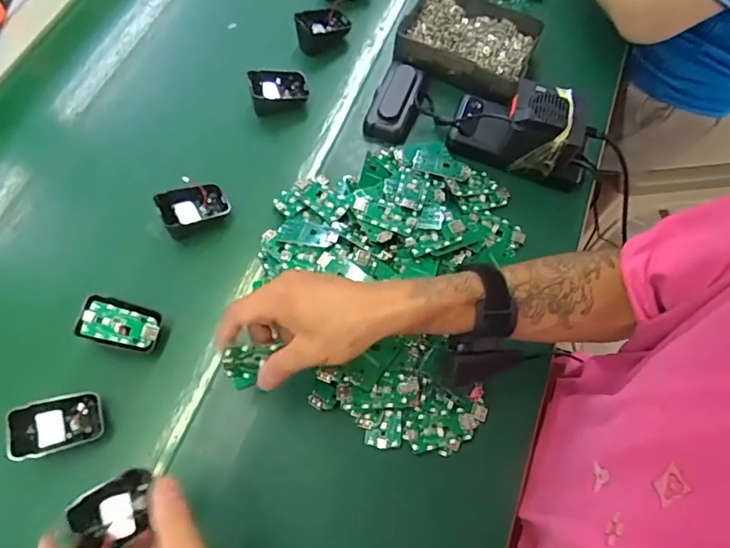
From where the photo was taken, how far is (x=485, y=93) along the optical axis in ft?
2.061

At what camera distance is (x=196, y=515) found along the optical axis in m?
0.460

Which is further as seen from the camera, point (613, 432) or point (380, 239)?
point (380, 239)

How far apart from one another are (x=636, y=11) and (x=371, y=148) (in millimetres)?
380

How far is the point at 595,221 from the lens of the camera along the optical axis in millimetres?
988

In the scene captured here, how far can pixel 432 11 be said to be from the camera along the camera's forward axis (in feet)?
2.133

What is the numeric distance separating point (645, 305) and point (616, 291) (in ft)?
0.086

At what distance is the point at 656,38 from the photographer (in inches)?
25.48

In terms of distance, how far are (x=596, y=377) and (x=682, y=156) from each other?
0.618 meters

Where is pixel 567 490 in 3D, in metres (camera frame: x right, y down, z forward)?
(0.158, 0.169, 0.398)

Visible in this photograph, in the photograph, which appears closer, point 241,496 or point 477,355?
point 477,355

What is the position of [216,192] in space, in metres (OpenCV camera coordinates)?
(-0.159, -0.088, 0.549)

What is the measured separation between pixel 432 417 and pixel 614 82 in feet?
1.762

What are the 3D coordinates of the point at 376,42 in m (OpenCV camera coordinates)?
(0.015, -0.305, 0.672)

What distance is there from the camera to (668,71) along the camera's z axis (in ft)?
2.448

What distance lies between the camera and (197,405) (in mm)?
475

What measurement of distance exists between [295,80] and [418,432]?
424 mm

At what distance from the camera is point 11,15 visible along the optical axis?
65.3 cm

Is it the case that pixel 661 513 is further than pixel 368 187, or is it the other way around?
pixel 368 187

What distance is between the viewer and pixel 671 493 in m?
0.277

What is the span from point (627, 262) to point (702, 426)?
0.163 m

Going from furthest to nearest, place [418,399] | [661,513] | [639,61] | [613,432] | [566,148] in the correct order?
1. [639,61]
2. [566,148]
3. [418,399]
4. [613,432]
5. [661,513]

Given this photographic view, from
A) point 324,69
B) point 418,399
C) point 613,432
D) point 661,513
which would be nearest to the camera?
point 661,513
